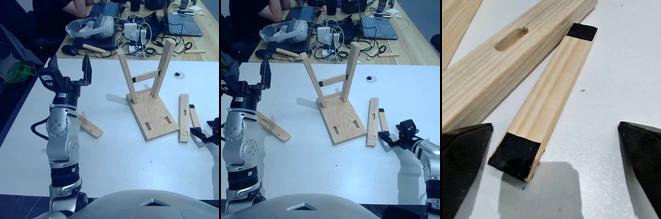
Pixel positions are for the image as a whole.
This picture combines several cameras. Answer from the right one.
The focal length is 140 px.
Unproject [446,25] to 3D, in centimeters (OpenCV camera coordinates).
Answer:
(-11.3, -9.0, 15.7)

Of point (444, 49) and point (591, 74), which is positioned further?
point (444, 49)

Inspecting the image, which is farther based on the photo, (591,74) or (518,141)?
(591,74)

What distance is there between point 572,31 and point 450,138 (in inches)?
4.66

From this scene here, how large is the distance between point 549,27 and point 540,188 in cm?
11.9

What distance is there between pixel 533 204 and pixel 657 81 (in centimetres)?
12.5

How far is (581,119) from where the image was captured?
98 millimetres

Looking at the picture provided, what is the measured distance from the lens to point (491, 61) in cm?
10.3

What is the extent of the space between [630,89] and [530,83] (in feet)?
0.262

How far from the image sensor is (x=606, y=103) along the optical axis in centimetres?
10.2

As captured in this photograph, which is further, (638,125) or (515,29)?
(515,29)

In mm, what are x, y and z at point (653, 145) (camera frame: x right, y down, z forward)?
(48, 17, 62)

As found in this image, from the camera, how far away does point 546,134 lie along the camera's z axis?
0.082m

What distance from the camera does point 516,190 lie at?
7.9cm

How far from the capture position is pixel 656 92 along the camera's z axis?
0.340 ft

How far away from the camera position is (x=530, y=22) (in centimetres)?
12.2

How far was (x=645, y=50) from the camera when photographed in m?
0.123
